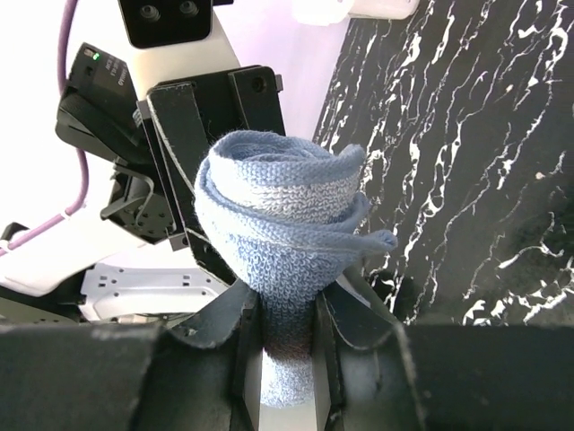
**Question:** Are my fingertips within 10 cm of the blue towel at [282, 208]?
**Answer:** Yep.

